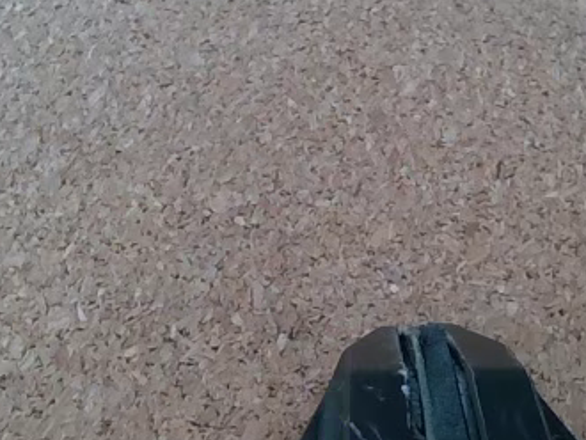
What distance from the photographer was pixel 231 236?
0.405 ft

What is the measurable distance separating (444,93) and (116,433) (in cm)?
8.6

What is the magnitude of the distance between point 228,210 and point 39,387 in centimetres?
4.3

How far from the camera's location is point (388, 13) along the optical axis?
153 millimetres

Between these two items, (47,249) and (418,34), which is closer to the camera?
(47,249)

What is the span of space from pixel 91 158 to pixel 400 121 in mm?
59

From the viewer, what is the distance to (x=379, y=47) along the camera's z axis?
0.15 meters

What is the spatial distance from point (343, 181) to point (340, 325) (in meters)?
0.03

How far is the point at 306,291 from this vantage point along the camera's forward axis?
0.378 ft

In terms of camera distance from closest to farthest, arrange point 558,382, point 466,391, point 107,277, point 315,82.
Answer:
point 466,391 → point 558,382 → point 107,277 → point 315,82

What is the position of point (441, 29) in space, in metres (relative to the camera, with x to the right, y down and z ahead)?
(0.031, -0.039, 0.148)

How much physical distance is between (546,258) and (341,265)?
0.03 m

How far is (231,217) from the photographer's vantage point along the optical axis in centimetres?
12.6

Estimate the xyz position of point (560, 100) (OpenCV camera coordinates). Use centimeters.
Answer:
(5.1, -2.3, 13.3)

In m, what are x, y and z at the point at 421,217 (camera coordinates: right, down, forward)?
(0.022, 0.000, 0.121)

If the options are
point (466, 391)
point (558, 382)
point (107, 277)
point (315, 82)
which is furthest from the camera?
point (315, 82)

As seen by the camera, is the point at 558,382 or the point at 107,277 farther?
the point at 107,277

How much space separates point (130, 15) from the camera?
0.16 m

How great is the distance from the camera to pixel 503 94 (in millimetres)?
136

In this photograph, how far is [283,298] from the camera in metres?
0.12

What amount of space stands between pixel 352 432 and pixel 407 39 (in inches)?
3.93

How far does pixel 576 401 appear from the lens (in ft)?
0.32

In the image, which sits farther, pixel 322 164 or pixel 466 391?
pixel 322 164
